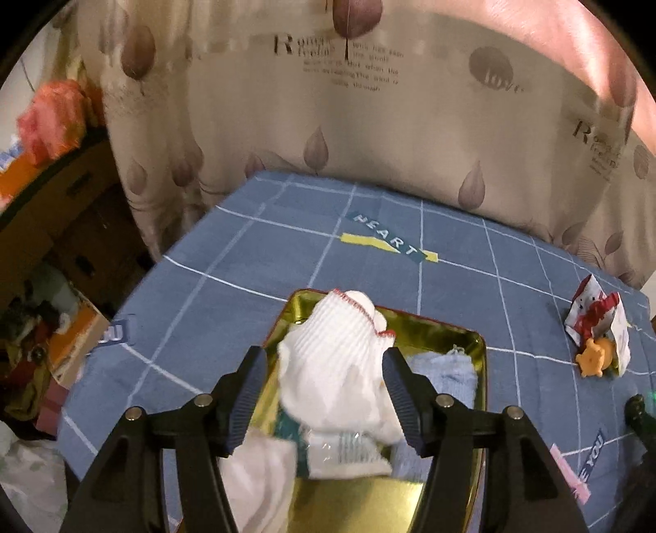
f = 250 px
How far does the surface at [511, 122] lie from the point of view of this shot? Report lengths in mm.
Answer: It's 258 millimeters away.
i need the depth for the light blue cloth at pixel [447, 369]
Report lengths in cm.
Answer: 17.6 centimeters from the camera.
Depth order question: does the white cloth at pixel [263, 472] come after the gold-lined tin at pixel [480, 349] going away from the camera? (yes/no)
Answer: no
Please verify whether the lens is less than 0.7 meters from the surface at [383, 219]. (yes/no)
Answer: yes
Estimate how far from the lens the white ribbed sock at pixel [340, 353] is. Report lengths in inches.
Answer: I'd say 5.9 inches.
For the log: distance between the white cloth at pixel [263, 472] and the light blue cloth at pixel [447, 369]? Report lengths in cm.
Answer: About 15.4 centimeters.
